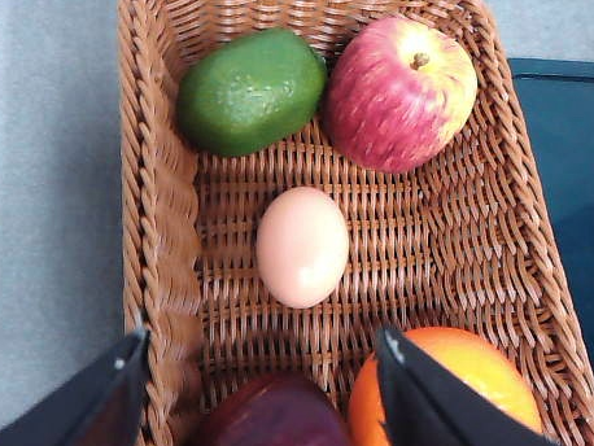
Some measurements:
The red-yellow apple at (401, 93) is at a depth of 27.1 cm.
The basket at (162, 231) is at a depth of 24.4 cm.
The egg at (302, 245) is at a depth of 26.8 cm.
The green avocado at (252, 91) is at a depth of 26.8 cm.
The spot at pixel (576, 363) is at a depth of 26.7 cm.
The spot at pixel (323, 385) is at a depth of 28.8 cm.
